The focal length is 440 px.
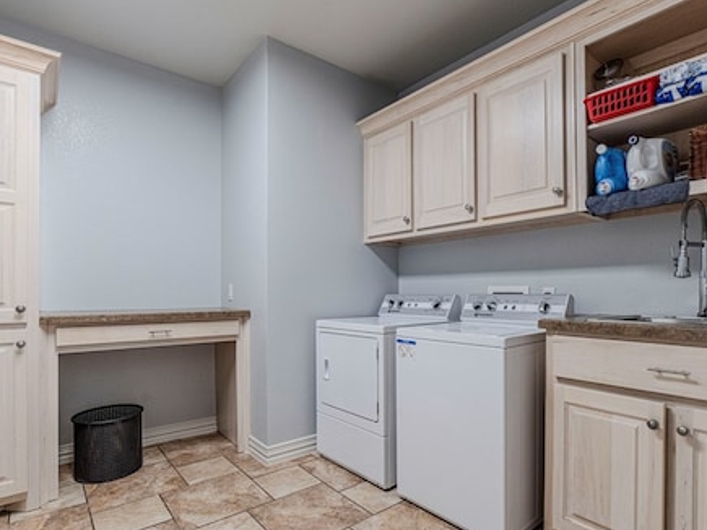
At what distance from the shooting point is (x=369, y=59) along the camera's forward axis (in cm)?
284

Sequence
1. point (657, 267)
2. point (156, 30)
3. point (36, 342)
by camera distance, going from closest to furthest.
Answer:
1. point (657, 267)
2. point (36, 342)
3. point (156, 30)

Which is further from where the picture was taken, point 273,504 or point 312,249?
point 312,249

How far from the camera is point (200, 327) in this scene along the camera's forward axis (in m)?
2.58

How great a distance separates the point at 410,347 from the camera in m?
1.96

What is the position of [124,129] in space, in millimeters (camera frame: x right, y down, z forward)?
(-1405, -833, 2932)

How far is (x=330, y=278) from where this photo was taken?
9.23 ft

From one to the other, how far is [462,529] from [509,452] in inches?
17.0

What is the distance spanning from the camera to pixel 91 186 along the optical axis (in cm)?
282

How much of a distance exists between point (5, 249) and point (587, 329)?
2385 millimetres

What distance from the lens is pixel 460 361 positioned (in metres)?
1.72

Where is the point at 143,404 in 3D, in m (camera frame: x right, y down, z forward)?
(-1.33, 0.90, 2.90)

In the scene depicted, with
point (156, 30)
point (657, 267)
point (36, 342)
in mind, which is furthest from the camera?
point (156, 30)

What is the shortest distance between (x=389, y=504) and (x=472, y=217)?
1.44m

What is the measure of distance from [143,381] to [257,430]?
33.9 inches

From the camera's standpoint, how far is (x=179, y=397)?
9.90ft

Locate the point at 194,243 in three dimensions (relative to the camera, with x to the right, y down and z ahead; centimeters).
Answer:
(-107, -14, 314)

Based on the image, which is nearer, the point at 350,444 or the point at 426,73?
the point at 350,444

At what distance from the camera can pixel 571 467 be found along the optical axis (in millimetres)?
1470

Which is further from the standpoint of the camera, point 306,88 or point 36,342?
point 306,88

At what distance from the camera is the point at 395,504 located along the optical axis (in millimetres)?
1962

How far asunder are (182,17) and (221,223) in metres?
1.24

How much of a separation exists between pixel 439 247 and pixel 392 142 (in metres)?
0.72
